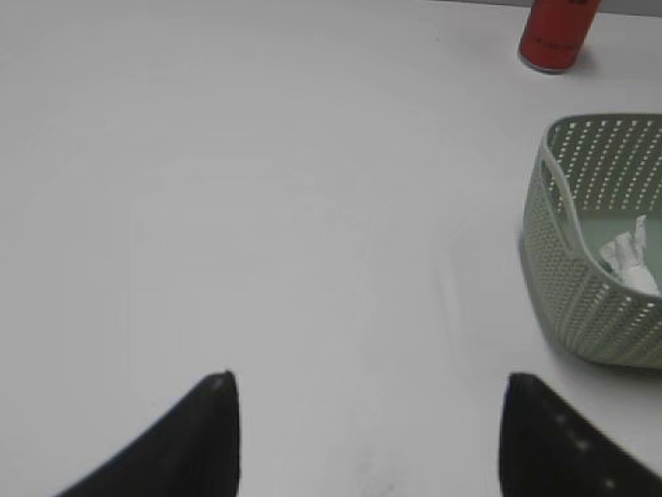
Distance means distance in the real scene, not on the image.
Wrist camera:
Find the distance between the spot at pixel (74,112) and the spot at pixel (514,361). 37.9 cm
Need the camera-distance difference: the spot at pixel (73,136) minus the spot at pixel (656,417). 12.6 cm
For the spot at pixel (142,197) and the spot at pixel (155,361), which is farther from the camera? the spot at pixel (142,197)
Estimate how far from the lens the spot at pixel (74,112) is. 51.1 cm
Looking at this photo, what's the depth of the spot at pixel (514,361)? 38.6 cm
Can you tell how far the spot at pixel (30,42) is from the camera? 56.5 cm
